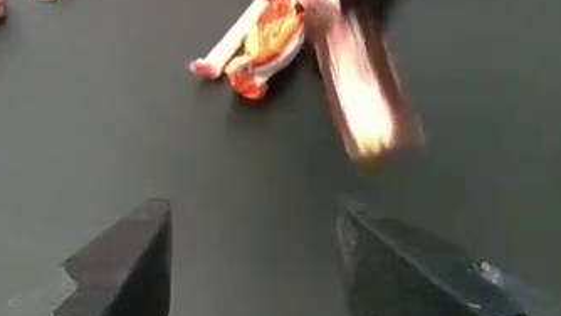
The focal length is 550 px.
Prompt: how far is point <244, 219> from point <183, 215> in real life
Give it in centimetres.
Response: 3.0

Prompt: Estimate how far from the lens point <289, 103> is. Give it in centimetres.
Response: 31.3

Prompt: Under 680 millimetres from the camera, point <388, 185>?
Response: Yes

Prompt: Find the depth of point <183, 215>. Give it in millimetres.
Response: 269

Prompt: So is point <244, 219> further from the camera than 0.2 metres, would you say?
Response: Yes

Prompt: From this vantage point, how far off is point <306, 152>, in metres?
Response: 0.298

